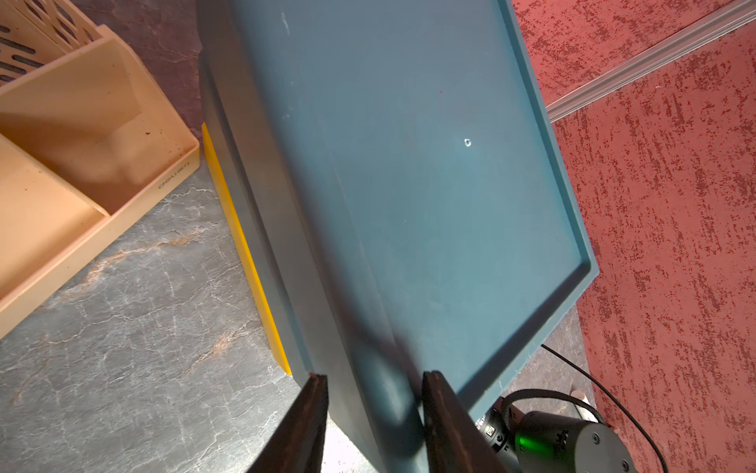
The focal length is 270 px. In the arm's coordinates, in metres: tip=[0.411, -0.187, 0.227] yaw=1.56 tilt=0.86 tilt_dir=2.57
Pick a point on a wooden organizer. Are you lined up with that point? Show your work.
Wooden organizer: pixel (100, 148)
Where the gripper would land, going straight down: (375, 384)
Error right in the image: about -0.147 m
Error up in the image: about 0.145 m
Image right, in the arm's axes = (cos(yaw), sin(yaw)) = (cos(1.56), sin(1.56)) = (0.011, 1.000)
Image up, in the arm's axes = (-sin(yaw), cos(yaw)) = (-1.000, 0.011)
Move = error right * image right + error up * image up = -0.147 * (0.011, 1.000) + 0.145 * (-1.000, 0.011) = (-0.147, -0.145) m
Goal = tip + move = (0.411, -0.187) + (-0.147, -0.145) = (0.264, -0.332) m
Length of the move = sqrt((-0.147)^2 + (-0.145)^2) = 0.206 m
Lined up (within 0.02 m)? 0.206 >= 0.02, so no
